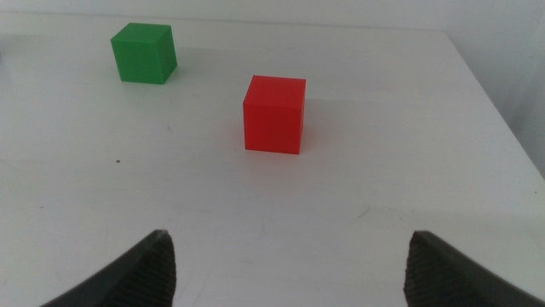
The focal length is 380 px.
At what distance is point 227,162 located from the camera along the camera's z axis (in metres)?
0.348

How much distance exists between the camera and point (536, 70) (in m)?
0.603

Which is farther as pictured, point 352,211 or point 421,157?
point 421,157

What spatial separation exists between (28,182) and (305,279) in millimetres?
239

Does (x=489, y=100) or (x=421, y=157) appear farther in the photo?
(x=489, y=100)

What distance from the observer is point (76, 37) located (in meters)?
0.538

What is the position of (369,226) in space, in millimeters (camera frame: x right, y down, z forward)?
(74, 56, 296)

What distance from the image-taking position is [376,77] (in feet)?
1.604

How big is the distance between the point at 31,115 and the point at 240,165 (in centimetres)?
22.6

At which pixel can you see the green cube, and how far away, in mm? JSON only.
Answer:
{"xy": [144, 52], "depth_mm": 425}

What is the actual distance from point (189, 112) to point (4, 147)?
0.170 m

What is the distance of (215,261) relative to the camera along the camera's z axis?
0.874 ft

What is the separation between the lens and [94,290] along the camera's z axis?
79 mm

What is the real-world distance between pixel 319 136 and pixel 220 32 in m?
0.284

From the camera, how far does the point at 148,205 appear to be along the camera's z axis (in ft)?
0.999

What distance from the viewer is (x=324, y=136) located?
38.5cm

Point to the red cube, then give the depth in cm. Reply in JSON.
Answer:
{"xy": [274, 114], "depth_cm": 32.9}

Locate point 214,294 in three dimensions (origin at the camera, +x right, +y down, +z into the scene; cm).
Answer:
(-3.7, 9.1, 24.7)

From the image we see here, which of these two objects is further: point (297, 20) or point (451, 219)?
point (297, 20)
